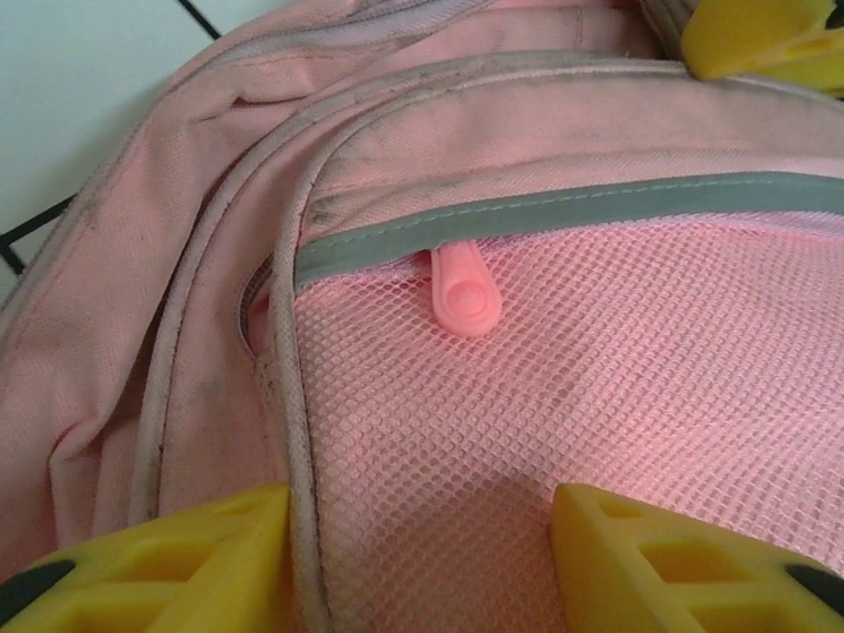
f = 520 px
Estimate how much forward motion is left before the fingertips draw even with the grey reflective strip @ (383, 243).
38 mm

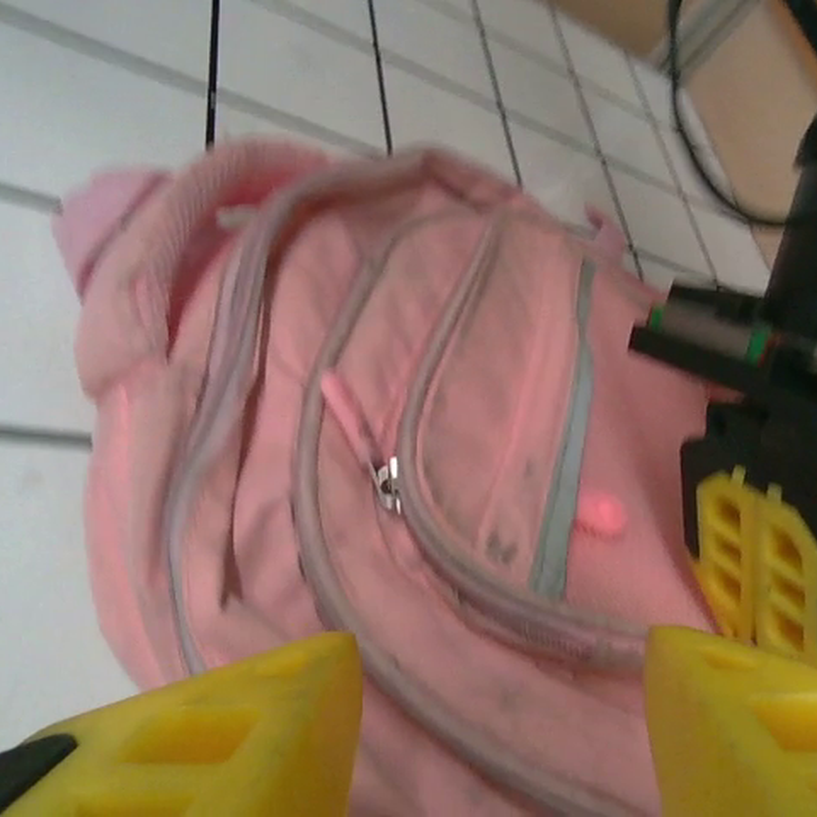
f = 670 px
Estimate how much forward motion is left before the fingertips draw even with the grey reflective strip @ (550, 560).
98 mm

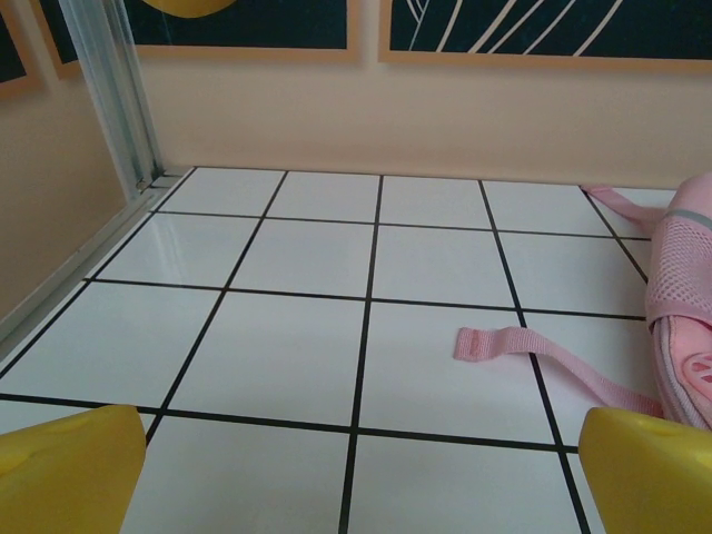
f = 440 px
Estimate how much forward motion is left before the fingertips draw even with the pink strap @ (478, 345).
148 mm

